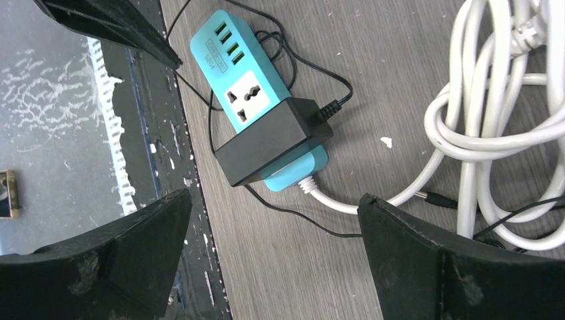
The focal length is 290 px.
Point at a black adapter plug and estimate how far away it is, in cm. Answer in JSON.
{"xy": [291, 130], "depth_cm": 17.6}
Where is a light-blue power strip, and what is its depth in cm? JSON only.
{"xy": [244, 79], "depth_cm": 23.7}
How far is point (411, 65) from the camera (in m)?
0.215
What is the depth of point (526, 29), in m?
0.164
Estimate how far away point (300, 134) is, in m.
0.174
